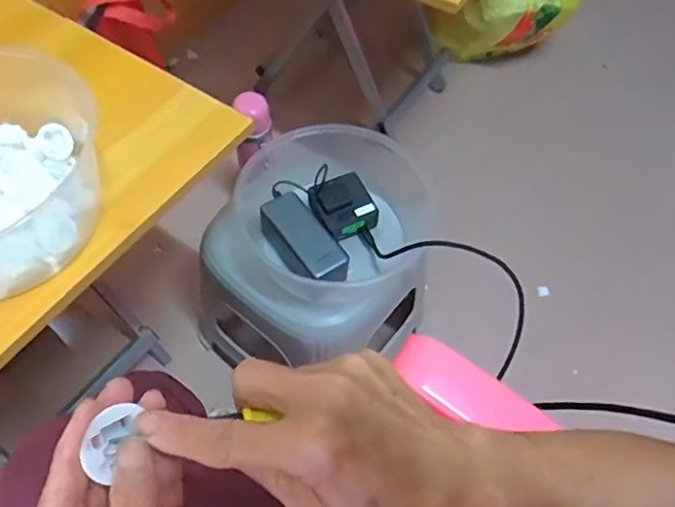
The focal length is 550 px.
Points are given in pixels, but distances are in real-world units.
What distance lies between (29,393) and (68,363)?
8.1 centimetres

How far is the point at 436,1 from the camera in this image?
689mm

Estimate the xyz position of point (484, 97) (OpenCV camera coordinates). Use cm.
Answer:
(36.7, -39.2, 141.7)

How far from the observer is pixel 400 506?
0.220 m

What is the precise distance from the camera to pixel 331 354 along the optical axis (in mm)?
675

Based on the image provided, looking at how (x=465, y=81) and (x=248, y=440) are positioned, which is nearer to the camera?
(x=248, y=440)

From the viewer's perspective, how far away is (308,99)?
152.5 cm

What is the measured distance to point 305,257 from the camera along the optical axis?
66.3 centimetres

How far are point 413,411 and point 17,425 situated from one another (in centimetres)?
97.4

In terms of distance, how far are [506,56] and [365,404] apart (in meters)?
1.282

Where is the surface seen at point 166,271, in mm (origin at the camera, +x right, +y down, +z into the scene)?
(-327, 34, 1035)

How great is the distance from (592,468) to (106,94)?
1.824ft

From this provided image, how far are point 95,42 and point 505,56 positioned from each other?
1.002 meters

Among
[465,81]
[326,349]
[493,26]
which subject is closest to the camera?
[326,349]

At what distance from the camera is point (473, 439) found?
25.5 centimetres

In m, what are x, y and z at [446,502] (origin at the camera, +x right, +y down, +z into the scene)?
(0.043, 0.100, 0.226)

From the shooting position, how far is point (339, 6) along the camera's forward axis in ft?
3.386

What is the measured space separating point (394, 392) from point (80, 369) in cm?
92.7

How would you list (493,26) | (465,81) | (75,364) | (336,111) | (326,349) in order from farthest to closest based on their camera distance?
(336,111)
(465,81)
(493,26)
(75,364)
(326,349)

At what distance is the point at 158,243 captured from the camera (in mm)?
1033

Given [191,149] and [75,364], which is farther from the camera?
[75,364]

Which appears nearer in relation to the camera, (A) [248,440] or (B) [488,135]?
(A) [248,440]

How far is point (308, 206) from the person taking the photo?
2.345ft
